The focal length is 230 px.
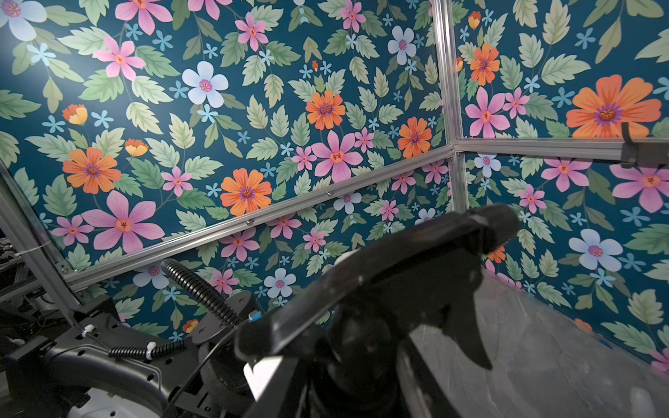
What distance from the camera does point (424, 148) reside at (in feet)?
2.38

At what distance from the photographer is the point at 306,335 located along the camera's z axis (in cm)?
7.0

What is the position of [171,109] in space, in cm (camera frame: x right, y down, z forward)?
(-37.1, -18.9, 50.1)

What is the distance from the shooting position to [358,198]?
2.270 ft

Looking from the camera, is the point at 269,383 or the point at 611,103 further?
the point at 611,103

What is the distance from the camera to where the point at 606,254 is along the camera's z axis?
47.7cm

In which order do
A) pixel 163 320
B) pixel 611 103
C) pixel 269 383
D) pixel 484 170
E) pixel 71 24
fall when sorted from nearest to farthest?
pixel 269 383, pixel 611 103, pixel 71 24, pixel 163 320, pixel 484 170

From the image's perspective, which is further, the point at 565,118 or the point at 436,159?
the point at 436,159

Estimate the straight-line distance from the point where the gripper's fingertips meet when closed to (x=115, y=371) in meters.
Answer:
0.32

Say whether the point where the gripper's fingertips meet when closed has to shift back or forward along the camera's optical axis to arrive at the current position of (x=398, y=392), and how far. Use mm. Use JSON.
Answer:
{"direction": "back", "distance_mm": 23}

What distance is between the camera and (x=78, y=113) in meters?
0.45

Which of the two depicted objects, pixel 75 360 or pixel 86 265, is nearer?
pixel 75 360

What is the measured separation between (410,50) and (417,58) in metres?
0.03

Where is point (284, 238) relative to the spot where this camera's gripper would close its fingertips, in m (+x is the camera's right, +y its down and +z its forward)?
(-0.166, 0.037, 0.550)

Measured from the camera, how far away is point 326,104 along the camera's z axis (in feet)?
1.99

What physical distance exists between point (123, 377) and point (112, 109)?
0.47 m

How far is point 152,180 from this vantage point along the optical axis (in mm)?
515

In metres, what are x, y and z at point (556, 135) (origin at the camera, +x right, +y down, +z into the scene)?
(0.440, -0.134, 0.490)

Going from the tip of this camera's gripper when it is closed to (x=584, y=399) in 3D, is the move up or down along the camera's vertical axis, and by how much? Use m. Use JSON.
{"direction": "down", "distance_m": 0.283}

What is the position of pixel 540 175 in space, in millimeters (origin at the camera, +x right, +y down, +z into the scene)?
(455, -62, 548)

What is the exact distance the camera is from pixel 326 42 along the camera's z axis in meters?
0.58

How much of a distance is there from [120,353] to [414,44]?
817 millimetres

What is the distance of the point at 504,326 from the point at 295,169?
25.43 inches

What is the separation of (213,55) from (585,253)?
35.63 inches

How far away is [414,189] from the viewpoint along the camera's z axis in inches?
29.52

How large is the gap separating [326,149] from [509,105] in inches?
17.87

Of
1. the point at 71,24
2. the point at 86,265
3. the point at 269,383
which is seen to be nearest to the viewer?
the point at 269,383
